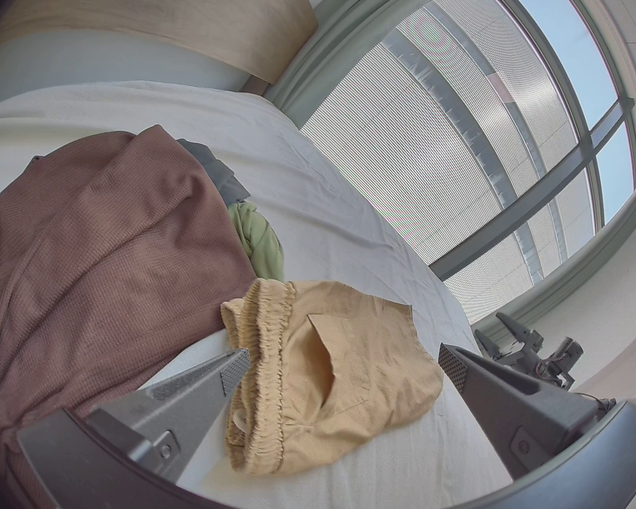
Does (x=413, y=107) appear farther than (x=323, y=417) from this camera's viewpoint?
Yes

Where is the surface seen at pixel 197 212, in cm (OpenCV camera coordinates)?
(-12.2, -4.1, 18.8)

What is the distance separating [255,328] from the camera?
15.0 centimetres

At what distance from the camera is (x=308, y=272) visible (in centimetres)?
35.2

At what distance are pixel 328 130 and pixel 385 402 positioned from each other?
1201 millimetres

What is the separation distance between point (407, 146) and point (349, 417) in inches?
48.43

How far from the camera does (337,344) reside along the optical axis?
0.22 metres

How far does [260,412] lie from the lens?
11.8 centimetres

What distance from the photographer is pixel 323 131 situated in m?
1.04

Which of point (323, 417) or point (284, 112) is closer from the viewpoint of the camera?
point (323, 417)

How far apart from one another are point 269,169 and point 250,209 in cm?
25.7

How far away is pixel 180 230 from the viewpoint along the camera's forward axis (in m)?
0.18

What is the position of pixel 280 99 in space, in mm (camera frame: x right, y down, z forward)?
(-210, -786, 881)

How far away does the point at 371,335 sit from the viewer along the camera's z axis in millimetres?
337

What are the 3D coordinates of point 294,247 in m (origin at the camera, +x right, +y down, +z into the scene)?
(-0.042, -0.013, 0.365)

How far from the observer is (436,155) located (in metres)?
0.99

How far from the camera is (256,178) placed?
1.304 ft

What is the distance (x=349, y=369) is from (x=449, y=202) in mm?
1285

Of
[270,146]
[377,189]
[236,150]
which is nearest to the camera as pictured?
[236,150]

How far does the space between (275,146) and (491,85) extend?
1.25 metres

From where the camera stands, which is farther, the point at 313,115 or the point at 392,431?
the point at 313,115

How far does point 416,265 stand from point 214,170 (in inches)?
39.49

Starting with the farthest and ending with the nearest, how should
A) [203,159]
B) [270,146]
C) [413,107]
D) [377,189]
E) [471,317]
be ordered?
[471,317], [377,189], [413,107], [270,146], [203,159]
